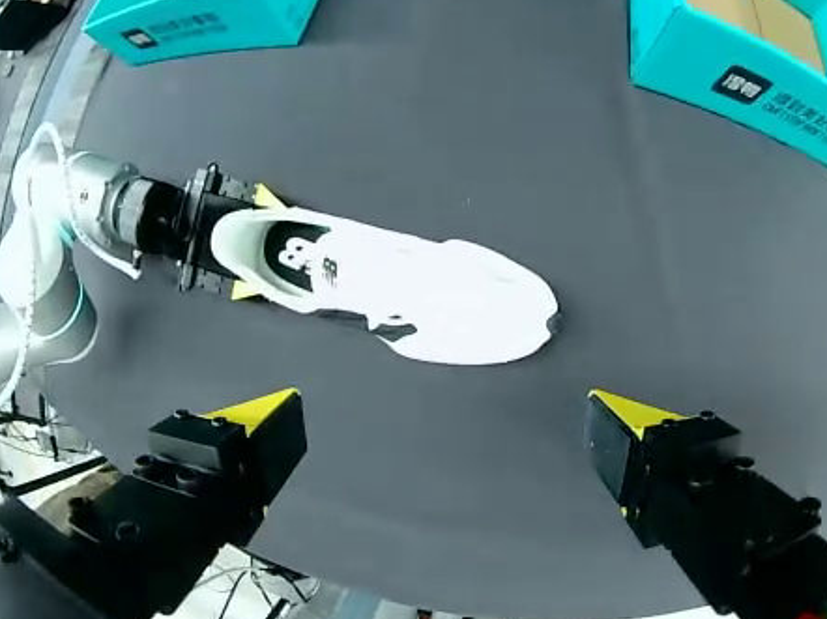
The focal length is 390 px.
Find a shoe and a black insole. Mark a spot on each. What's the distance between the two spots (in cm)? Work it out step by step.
Shoe: at (448, 303), depth ≈ 31.0 cm
Black insole: at (281, 232), depth ≈ 34.5 cm
Gap in the image plane ≈ 16.7 cm
Depth gap = 34.5 - 31.0 = 3.5 cm
Straight-line distance = √(gap in the image plane² + depth gap²) = √(16.7² + 3.5²) = 17.1 cm
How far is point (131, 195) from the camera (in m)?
0.26
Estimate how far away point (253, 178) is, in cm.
40.2
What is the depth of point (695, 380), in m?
0.34
